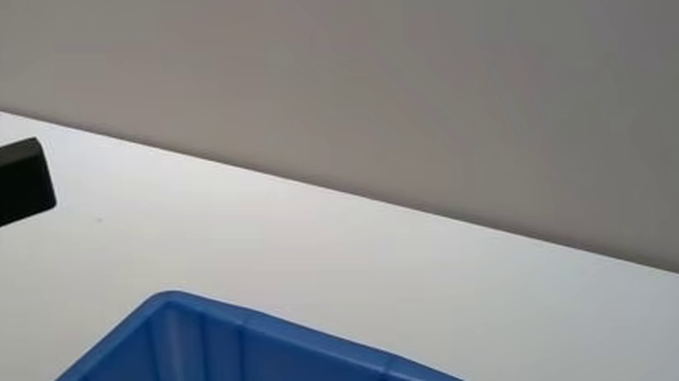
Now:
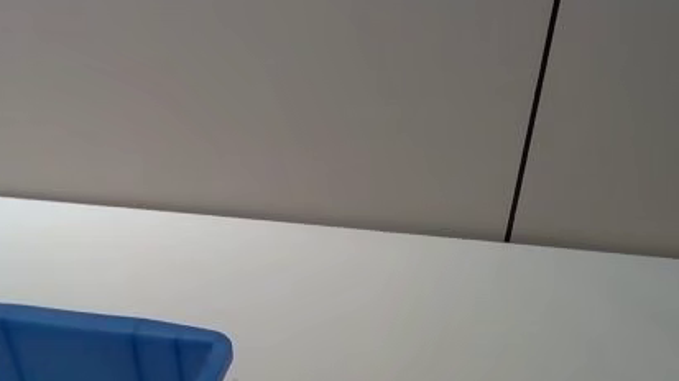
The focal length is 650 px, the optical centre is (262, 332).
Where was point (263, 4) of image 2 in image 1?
out of view
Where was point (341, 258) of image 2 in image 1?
[597, 295]
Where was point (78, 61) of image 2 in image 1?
[331, 31]
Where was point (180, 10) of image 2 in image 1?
out of view
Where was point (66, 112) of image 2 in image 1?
[306, 84]
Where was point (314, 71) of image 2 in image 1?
[612, 71]
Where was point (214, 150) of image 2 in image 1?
[463, 146]
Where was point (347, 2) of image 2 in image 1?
out of view
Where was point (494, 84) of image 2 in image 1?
out of view
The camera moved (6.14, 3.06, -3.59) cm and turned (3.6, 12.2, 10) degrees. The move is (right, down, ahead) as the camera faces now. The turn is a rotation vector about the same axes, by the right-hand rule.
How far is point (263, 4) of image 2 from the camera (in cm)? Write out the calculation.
In image 1: out of view, so can't triangulate
Depth ≈ 47.3 cm
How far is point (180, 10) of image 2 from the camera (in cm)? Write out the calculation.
In image 1: out of view, so can't triangulate
Depth ≈ 48.7 cm
